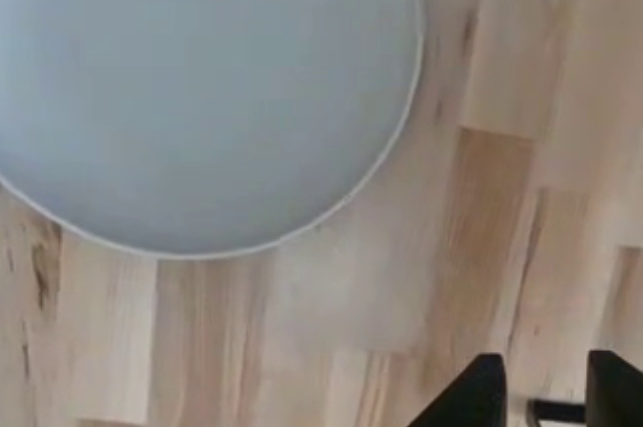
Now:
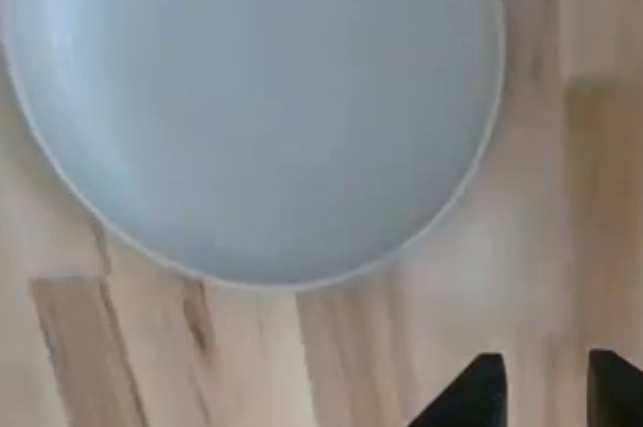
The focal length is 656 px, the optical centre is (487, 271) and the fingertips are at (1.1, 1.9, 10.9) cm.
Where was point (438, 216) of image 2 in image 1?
[320, 218]
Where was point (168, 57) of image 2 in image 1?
out of view
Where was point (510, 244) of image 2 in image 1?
[378, 261]
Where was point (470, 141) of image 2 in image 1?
[364, 159]
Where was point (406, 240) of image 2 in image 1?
[285, 234]
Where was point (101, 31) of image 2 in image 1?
out of view
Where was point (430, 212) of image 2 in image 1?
[313, 213]
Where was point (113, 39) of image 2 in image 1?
out of view
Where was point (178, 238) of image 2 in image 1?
[45, 178]
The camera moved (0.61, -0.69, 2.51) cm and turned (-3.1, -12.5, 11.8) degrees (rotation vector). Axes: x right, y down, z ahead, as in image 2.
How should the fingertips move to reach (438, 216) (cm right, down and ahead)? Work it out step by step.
Same point in image 1: (320, 218)
Lens distortion: small
Corrected for the turn = (320, 218) rotated by (3.1, 12.5, -11.8) degrees = (455, 204)
Shift in x = 455 - 438 = 17 px
Pixels from centre = 455 - 487 = -32 px
Depth = (focal length * move right - pixels from centre * move ahead) / shift = (656 * 0.61 - (-32) * 2.51) / 17 = (400.16 - (-80.32)) / 17 = 480.48 / 17 = 28.3 cm
Right of the camera = (x - centre x) * depth / focal length = (438 - 487) * 28.3 / 656 = -2.1 cm
Down from the camera = (y - centre y) * depth / focal length = (216 - 271) * 28.3 / 656 = -2.4 cm
Offset = (right, down, depth) - fingertips = (-2.1, -2.4, 28.3) - (1.1, 1.9, 10.9) = (-3.2, -4.3, 17.4) cm
Would the fingertips close on that exact spot? no
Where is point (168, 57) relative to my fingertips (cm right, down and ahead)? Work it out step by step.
Same point in image 1: out of view, so can't triangulate
Estimated depth ≈ 28.0 cm
Right of the camera ≈ -13.8 cm
Down from the camera ≈ -9.2 cm
Offset = (right, down, depth) - fingertips = (-13.8, -9.2, 28.0) - (1.1, 1.9, 10.9) = (-14.9, -11.1, 17.1) cm
Would the fingertips close on that exact spot? no
